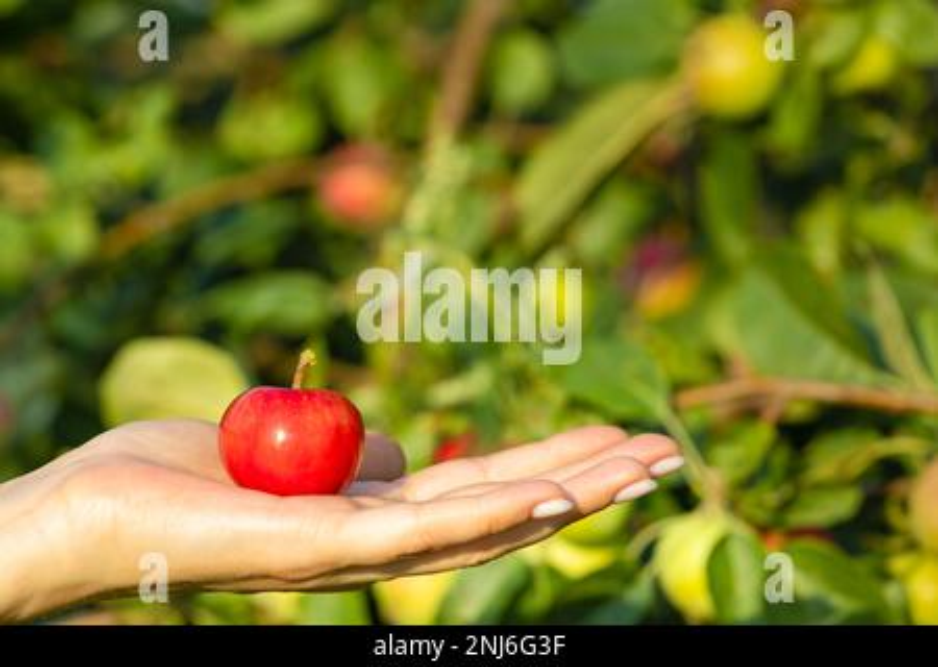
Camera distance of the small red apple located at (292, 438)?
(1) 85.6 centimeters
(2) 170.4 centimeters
(1) 85.6 centimeters

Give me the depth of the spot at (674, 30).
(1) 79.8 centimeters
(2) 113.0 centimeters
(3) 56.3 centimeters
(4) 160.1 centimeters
(2) 113.0 centimeters

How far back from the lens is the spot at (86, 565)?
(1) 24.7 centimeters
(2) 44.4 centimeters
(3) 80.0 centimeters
(3) 80.0 centimeters

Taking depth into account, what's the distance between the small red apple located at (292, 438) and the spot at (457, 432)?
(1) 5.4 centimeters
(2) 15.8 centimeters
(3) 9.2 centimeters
(2) 15.8 centimeters

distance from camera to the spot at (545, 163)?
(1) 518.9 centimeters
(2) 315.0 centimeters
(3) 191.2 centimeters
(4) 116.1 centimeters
(4) 116.1 centimeters

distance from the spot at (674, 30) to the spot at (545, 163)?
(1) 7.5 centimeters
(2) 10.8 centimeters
(1) 7.5 centimeters

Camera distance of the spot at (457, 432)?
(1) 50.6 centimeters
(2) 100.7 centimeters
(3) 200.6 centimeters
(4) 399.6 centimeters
(2) 100.7 centimeters

